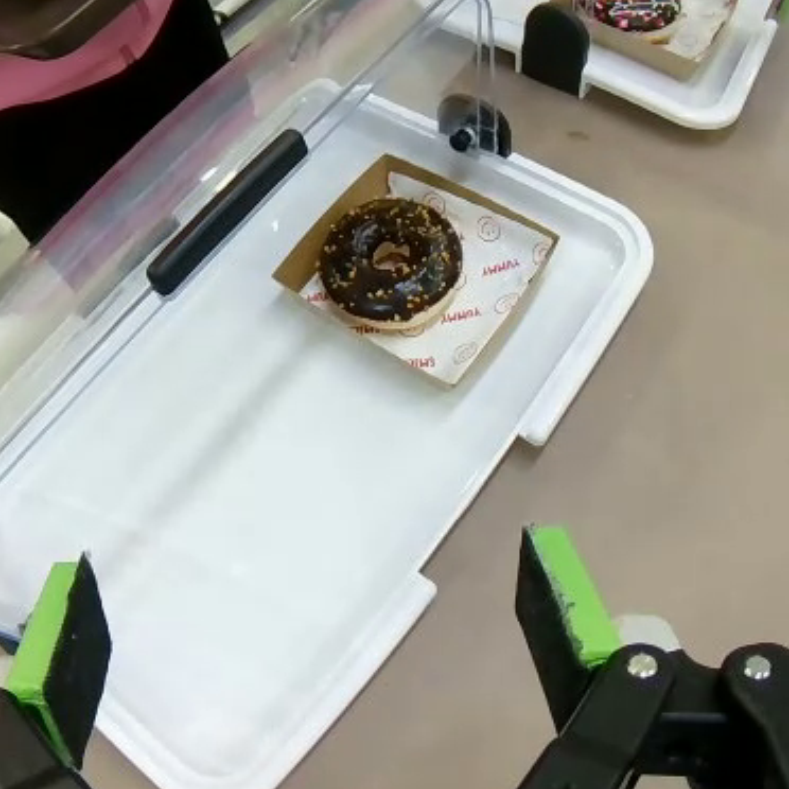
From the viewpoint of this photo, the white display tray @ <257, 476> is 0.46 meters away.
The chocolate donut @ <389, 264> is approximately 0.09 meters in width.
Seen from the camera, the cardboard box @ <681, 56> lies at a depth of 0.53 meters.
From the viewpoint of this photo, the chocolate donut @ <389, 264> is 0.49 meters away.
